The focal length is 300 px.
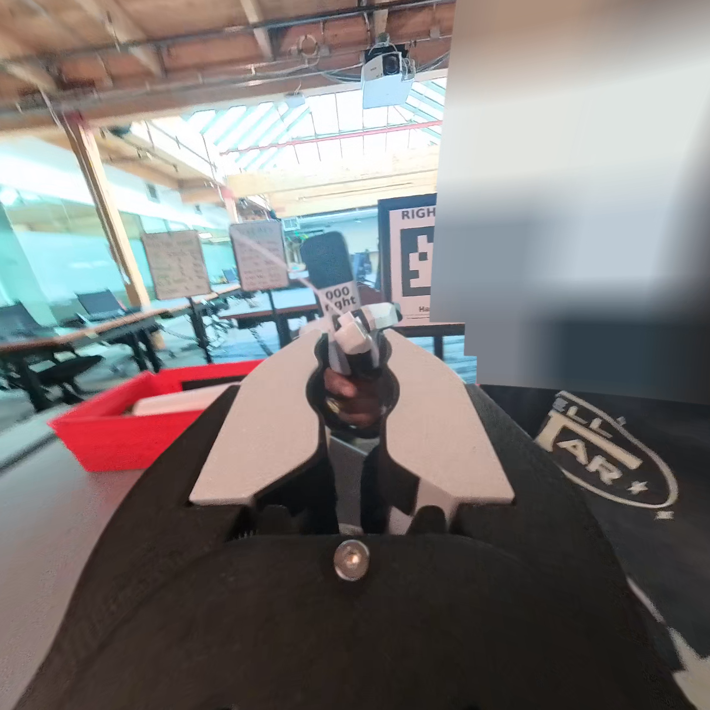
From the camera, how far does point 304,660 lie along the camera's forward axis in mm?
40

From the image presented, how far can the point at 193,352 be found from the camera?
163.59 inches

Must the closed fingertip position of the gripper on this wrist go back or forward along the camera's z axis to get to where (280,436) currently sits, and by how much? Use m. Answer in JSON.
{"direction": "back", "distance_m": 0.067}

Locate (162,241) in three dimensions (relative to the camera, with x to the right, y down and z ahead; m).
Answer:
(-0.920, -0.542, 1.424)

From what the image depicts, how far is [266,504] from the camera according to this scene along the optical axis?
6.3 cm

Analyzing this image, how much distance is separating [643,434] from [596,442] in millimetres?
35

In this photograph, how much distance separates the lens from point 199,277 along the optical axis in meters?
1.499

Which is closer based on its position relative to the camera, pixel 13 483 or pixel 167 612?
pixel 167 612

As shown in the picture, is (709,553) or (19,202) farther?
(19,202)

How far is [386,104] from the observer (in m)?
3.418

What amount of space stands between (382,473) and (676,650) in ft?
0.753

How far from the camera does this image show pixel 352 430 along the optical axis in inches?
10.98

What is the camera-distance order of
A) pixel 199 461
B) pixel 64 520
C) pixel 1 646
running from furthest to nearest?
1. pixel 64 520
2. pixel 1 646
3. pixel 199 461

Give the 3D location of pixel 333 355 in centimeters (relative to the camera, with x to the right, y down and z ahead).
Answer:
(-1.5, 0.1, 20.4)

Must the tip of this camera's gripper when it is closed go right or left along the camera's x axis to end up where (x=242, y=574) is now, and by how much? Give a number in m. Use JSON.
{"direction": "left", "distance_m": 0.017}

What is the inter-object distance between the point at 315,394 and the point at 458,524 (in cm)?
5.2

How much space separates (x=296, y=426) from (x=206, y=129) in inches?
254.77

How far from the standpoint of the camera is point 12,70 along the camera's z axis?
2.985m

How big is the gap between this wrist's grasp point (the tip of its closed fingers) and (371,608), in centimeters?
11.0

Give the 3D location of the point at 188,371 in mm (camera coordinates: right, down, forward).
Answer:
(-356, 34, 637)

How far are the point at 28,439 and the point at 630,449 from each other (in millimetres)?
1005

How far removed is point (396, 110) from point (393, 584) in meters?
6.436

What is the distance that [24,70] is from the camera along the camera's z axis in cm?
307.3

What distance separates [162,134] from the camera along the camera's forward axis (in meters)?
4.751

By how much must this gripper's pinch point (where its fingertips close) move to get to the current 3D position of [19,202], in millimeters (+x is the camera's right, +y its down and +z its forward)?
(-4707, -2130, 4035)

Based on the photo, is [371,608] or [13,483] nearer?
[371,608]

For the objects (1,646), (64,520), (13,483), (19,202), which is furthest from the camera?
(19,202)
